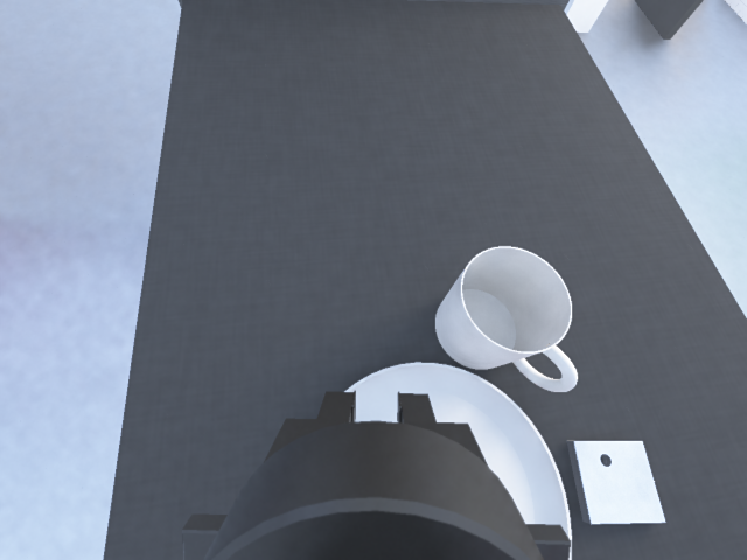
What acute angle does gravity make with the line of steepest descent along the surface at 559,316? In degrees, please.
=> 1
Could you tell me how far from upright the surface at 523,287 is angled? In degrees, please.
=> 2
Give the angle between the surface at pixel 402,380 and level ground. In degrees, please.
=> 21
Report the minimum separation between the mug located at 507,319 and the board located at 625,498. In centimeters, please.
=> 5.0
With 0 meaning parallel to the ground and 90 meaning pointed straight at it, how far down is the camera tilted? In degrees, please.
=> 65
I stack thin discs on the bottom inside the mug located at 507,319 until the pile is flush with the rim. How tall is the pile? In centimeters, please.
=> 8.0
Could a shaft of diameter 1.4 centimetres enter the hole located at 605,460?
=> no
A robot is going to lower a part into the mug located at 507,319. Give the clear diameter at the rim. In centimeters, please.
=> 8.3
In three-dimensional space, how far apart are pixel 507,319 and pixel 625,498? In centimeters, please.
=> 16.4
